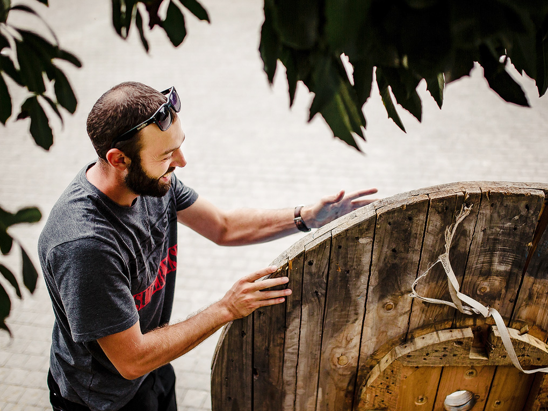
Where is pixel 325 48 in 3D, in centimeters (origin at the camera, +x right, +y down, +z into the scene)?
(7, -21, 65)

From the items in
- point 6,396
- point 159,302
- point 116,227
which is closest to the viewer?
point 116,227

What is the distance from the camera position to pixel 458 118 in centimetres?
684

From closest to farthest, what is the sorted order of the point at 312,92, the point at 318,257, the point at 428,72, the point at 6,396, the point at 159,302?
the point at 428,72 < the point at 312,92 < the point at 318,257 < the point at 159,302 < the point at 6,396

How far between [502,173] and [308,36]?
18.4 feet

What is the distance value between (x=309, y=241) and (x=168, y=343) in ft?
2.17

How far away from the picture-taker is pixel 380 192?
17.7 feet

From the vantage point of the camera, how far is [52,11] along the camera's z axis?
11126 millimetres

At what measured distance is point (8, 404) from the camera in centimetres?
349

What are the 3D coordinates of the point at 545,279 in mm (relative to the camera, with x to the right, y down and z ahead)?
(897, 243, 1595)

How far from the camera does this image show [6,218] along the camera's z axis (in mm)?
682

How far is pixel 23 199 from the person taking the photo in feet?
18.0

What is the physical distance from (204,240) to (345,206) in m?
3.06

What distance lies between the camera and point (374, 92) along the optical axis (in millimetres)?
8263

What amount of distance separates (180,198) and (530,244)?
152cm

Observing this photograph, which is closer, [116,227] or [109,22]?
[116,227]

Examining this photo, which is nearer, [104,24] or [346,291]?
[346,291]

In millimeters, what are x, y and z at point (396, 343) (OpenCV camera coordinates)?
(438, 494, 1742)

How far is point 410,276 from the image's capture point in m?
1.61

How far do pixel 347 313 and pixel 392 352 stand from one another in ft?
0.77

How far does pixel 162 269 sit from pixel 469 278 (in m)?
1.29

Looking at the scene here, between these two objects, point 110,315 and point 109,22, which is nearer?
point 110,315

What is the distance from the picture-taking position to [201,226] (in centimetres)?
249
